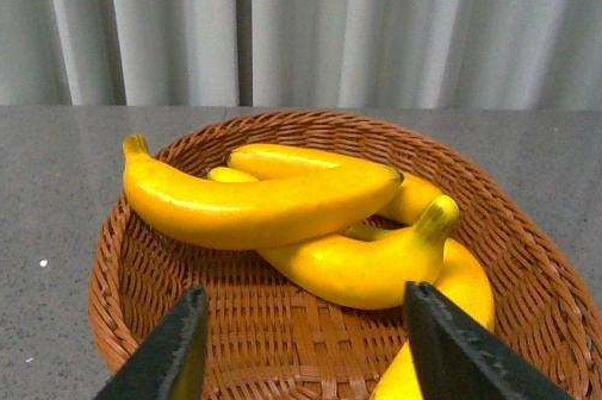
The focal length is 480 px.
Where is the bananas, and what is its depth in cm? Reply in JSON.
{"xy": [256, 204], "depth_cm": 28.6}
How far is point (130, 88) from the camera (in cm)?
63.6
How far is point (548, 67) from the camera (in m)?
0.605
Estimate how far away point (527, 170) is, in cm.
47.5
